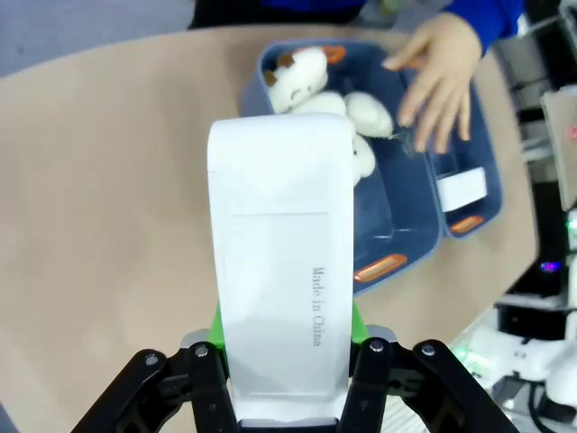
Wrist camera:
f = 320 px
(1) Next, the distance between point (77, 200) and point (463, 271). Report lengths in centimetres.
Solution: 66.5 cm.
(2) distance camera point (463, 271)
Report lengths in centimetres.
Solution: 60.1 cm.
(3) Check which of point (77, 200) and point (443, 331) is farther from the camera.
Solution: Point (443, 331).
(4) i need the depth for point (454, 23)
Report lengths in centimetres.
Solution: 30.0 cm.
(5) Quick one: point (498, 80) nearer the lens than point (148, 255)? Reply YES or NO.
Solution: NO.
